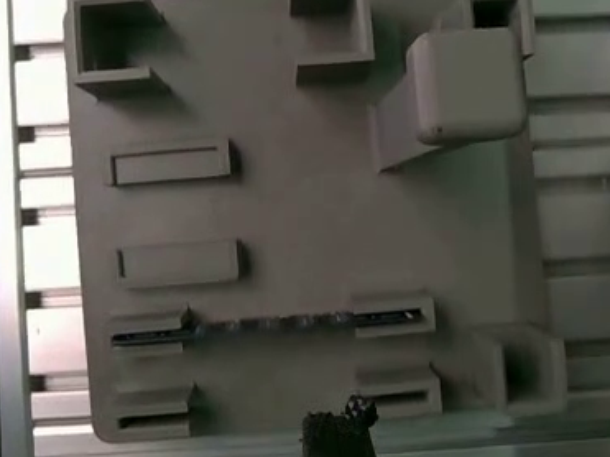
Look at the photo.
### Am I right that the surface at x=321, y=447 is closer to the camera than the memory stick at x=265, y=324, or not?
yes

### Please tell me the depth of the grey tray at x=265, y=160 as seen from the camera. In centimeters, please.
around 30 centimeters

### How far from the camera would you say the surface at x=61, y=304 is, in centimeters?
around 31 centimeters

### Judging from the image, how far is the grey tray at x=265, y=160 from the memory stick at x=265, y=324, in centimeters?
around 8 centimeters

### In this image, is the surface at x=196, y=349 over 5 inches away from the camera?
yes

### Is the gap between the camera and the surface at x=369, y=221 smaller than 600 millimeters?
yes

